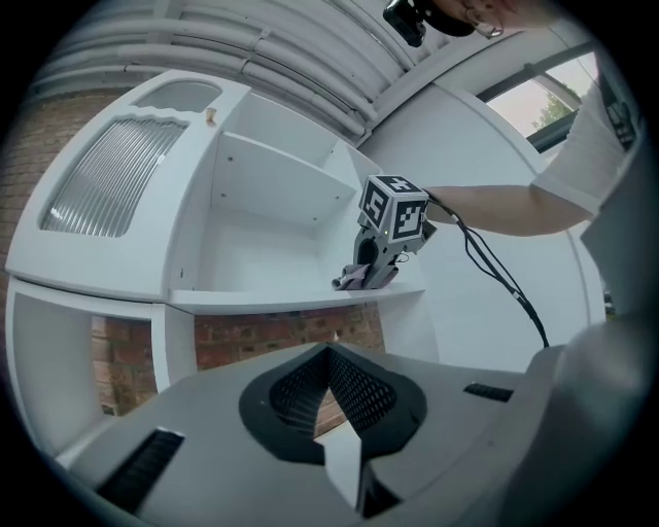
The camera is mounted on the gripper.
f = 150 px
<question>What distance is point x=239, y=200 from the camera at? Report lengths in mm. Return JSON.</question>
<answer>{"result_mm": 403}</answer>
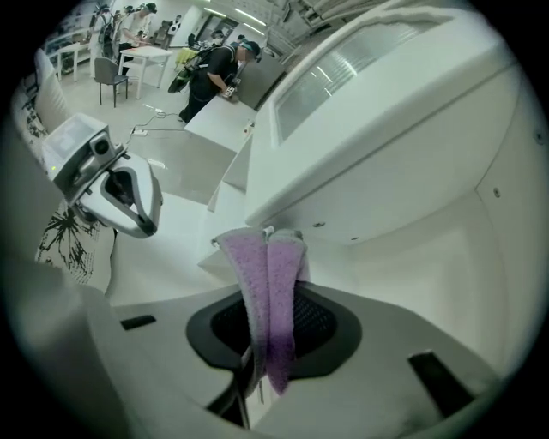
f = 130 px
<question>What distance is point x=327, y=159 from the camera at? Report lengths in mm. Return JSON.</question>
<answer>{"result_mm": 71}</answer>
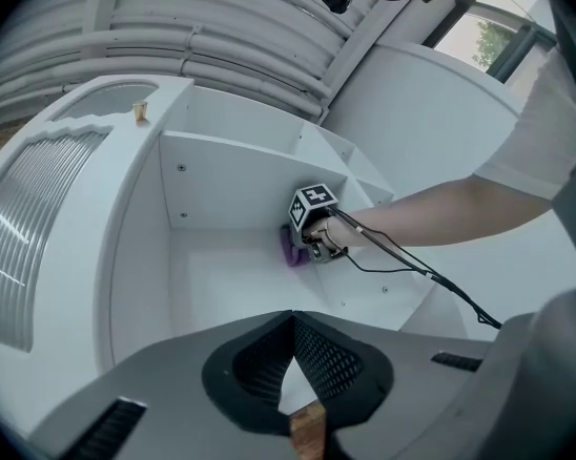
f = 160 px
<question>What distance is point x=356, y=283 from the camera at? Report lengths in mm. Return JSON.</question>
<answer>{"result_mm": 355}</answer>
